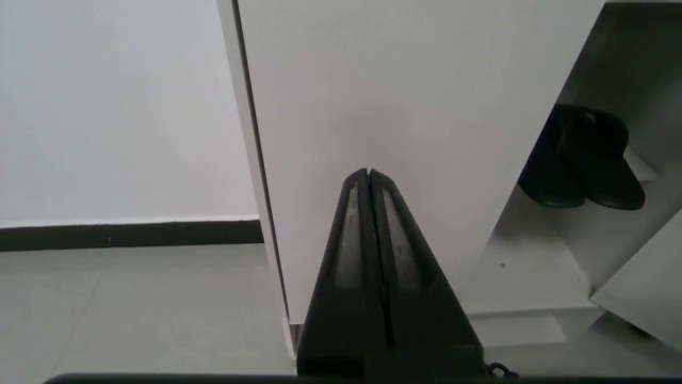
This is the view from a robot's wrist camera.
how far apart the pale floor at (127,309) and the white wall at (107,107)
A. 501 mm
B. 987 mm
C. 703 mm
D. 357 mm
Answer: D
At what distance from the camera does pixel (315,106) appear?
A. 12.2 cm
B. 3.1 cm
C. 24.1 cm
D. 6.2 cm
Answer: C
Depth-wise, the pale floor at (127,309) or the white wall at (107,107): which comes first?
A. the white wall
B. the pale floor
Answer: A
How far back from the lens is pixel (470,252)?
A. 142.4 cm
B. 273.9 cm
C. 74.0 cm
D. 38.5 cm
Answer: D
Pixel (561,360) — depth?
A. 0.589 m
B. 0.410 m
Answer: A
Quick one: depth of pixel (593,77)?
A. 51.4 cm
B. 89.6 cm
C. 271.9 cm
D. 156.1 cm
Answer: A
